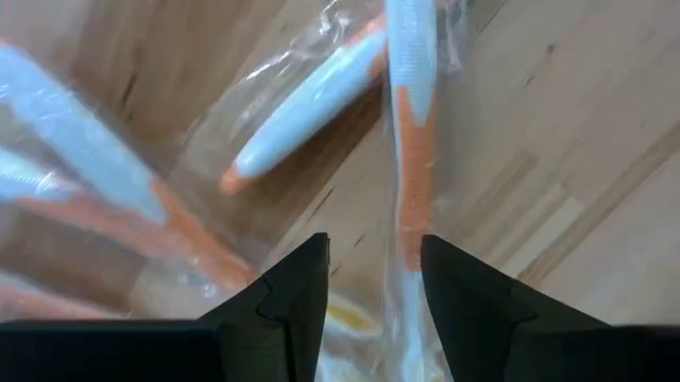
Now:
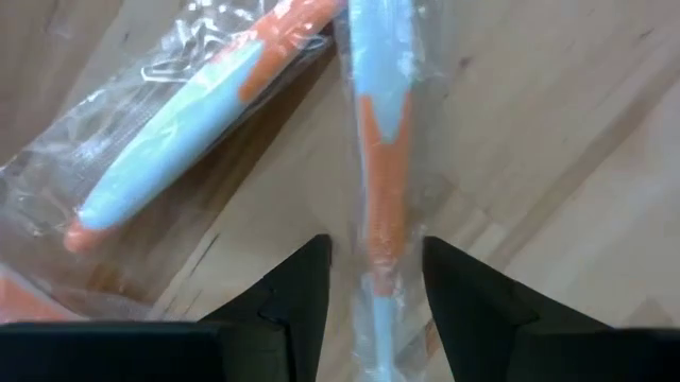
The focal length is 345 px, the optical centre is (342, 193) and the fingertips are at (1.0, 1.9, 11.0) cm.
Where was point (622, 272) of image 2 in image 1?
out of view
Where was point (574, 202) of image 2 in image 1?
[651, 183]
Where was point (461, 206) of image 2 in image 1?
[540, 179]
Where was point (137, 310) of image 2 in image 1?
[263, 249]
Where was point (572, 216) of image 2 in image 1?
[649, 197]
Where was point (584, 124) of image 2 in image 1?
[661, 110]
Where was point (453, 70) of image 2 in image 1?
[539, 56]
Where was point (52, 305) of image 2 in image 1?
[205, 236]
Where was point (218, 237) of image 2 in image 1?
[332, 191]
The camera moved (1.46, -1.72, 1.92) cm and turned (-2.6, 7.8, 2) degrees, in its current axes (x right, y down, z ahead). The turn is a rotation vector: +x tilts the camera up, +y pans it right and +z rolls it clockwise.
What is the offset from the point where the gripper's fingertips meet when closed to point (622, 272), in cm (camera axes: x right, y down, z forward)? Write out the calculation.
Match in image 1: out of view, so can't triangulate
Estimated depth: about 14.4 cm
Right of the camera: about 11.9 cm
Down from the camera: about 3.3 cm
Offset = (right, down, depth) - fingertips = (11.9, 3.3, 14.4) - (1.0, 1.9, 11.0) = (10.9, 1.4, 3.4) cm
Would closing now pinch that exact spot? no
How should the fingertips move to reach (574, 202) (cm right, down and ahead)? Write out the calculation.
Match in image 1: (651, 183)
Lens distortion: small
Without the rotation = (651, 183) rotated by (2.6, -7.8, -2) degrees = (575, 160)
Shift in y = 160 - 202 = -42 px
Pixels from centre = 160 - 193 = -33 px
Depth = (focal length * move down - pixels from centre * move ahead) / shift = (345 * (-1.72) - (-33) * 1.92) / (-42) = (-593.4 - (-63.36)) / (-42) = -530.04 / (-42) = 12.6 cm
Right of the camera = (x - centre x) * depth / focal length = (574 - 342) * 12.6 / 345 = 8.5 cm
Down from the camera = (y - centre y) * depth / focal length = (202 - 193) * 12.6 / 345 = 0.3 cm
Offset = (right, down, depth) - fingertips = (8.5, 0.3, 12.6) - (1.0, 1.9, 11.0) = (7.5, -1.6, 1.6) cm
Would closing now pinch that exact spot? no
